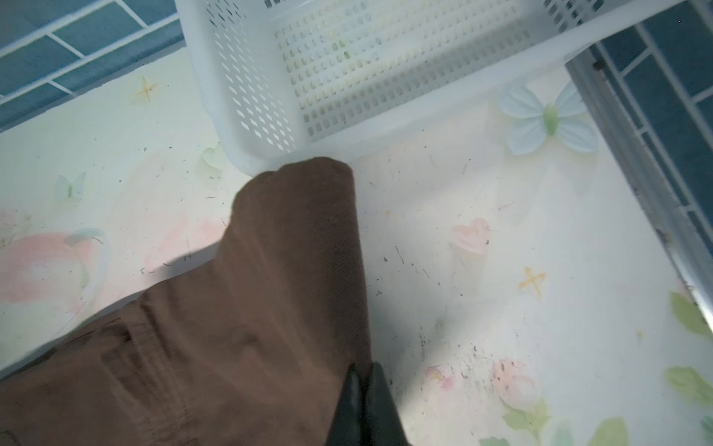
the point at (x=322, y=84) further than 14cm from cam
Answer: yes
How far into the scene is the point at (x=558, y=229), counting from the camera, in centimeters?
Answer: 24.2cm
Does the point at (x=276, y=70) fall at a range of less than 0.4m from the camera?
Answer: yes
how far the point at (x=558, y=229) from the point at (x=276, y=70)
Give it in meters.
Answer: 0.338m
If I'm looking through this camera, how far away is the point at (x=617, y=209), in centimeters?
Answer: 23.9cm
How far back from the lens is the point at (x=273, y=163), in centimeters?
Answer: 17.1cm
